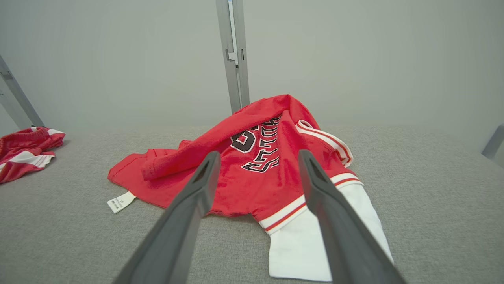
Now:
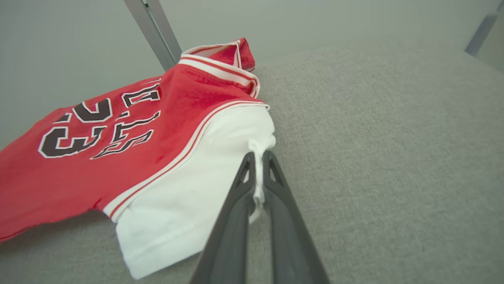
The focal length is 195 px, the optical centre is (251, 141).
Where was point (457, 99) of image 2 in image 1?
[454, 169]
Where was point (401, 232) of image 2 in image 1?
[408, 227]
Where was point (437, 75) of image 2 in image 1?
[442, 154]
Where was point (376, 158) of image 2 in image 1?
[395, 189]
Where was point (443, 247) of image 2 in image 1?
[434, 240]
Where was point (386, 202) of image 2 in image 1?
[399, 211]
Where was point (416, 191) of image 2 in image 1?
[419, 210]
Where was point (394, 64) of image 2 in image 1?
[412, 142]
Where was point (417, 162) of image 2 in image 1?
[421, 196]
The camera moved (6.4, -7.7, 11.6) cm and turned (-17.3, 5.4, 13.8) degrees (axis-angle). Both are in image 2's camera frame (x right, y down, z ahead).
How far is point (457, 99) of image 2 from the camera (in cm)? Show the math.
In image 1: (454, 169)
Lens distortion: too large to triangulate
Depth by eye ~ 19.5 cm
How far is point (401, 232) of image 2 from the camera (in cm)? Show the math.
In image 1: (408, 227)
Lens distortion: small
With the camera's turn undone = (408, 227) rotated by (17.3, -5.4, -13.8) degrees = (380, 128)
Parallax in y = 128 - 232 = -104 px
Pixels from centre = 128 - 141 = -13 px
Depth = (focal length * move down - pixels from centre * move ahead) / parallax = (195 * (-7.7) - (-13) * 11.6) / (-104) = (-1501.5 - (-150.8)) / (-104) = -1350.7 / (-104) = 13.0 cm
